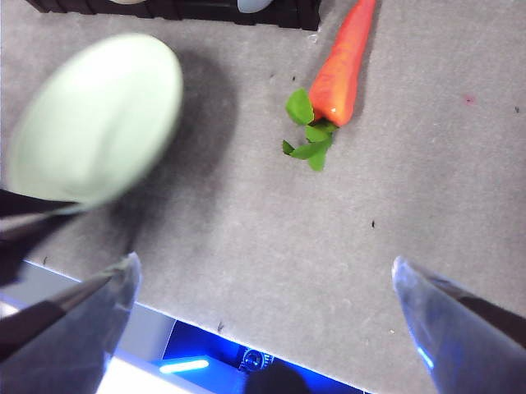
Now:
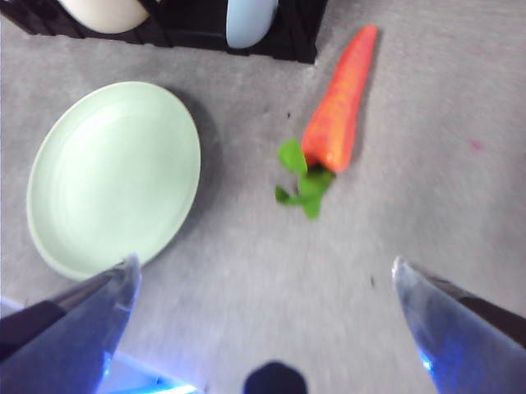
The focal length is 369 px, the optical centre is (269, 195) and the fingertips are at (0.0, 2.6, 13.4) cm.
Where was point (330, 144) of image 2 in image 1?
[334, 99]
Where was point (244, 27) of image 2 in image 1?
out of view
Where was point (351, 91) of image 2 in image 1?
[352, 52]
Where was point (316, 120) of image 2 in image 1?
[320, 77]
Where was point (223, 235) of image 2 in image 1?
[233, 190]
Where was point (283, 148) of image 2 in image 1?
[290, 98]
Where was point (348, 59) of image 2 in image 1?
[349, 23]
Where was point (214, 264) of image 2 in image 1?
[226, 217]
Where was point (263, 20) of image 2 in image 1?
out of view
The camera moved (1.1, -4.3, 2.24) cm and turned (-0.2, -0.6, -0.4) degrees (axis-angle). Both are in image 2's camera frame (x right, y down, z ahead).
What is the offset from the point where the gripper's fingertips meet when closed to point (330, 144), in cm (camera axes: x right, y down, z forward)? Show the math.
Same point in image 1: (334, 99)
Lens distortion: small
Without the rotation = (334, 99) rotated by (0.2, 0.6, 0.4) degrees = (339, 98)
Disparity in y = 98 - 144 = -46 px
Pixels from centre = 98 - 195 = -97 px
Depth = (focal length * move down - pixels from centre * move ahead) / disparity = (369 * (-4.3) - (-97) * 2.24) / (-46) = (-1586.7 - (-217.28)) / (-46) = -1369.42 / (-46) = 29.8 cm
Right of the camera = (x - centre x) * depth / focal length = (330 - 269) * 29.8 / 369 = 4.9 cm
Down from the camera = (y - centre y) * depth / focal length = (144 - 195) * 29.8 / 369 = -4.1 cm
From the fingertips = (right, down, depth) - fingertips = (4.9, -4.1, 29.8) - (0.0, 2.6, 13.4) = (4.9, -6.7, 16.4) cm
Between the fingers? no
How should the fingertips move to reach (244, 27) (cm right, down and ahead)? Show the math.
Same point in image 1: out of view, so can't triangulate
Depth by eye: about 27.4 cm
Right of the camera = (x - centre x) * depth / focal length = (244 - 269) * 27.4 / 369 = -1.9 cm
Down from the camera = (y - centre y) * depth / focal length = (27 - 195) * 27.4 / 369 = -12.5 cm
From the fingertips = (right, down, depth) - fingertips = (-1.9, -12.5, 27.4) - (0.0, 2.6, 13.4) = (-1.9, -15.1, 14.0) cm
Between the fingers? no
